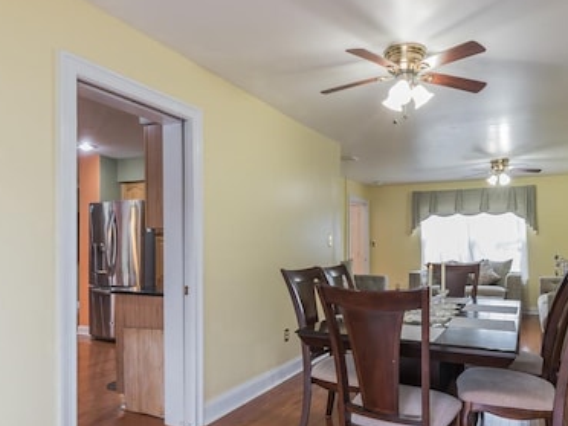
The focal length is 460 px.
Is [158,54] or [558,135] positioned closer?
[158,54]

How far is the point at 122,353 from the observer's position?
11.7 feet

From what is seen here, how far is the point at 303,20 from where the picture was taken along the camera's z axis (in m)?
2.35

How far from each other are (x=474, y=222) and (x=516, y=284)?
5.01 feet

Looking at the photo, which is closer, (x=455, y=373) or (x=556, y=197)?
(x=455, y=373)

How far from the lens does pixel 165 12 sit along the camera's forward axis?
92.7 inches

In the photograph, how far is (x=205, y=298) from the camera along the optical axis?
3.15 m

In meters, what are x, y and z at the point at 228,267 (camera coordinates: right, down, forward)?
(-0.40, 0.40, 3.40)

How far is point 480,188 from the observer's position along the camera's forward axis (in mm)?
8409

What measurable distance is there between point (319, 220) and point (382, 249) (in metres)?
4.89

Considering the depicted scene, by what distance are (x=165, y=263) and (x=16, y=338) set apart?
124 centimetres

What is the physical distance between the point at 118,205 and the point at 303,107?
2880 millimetres

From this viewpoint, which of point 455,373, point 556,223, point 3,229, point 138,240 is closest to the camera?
point 3,229

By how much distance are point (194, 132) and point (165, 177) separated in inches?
14.6

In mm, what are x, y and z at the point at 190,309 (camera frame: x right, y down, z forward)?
(-604, 627, 3071)

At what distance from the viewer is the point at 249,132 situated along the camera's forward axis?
367cm

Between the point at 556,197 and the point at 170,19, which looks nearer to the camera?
the point at 170,19

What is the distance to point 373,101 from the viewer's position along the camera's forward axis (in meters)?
3.69

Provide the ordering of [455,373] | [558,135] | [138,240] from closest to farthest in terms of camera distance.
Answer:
[455,373] < [558,135] < [138,240]

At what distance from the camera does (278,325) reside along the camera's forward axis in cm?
407

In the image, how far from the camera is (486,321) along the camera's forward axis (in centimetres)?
275

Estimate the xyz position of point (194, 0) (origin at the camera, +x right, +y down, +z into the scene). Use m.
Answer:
(-0.42, -1.02, 2.21)

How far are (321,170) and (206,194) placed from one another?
1973mm
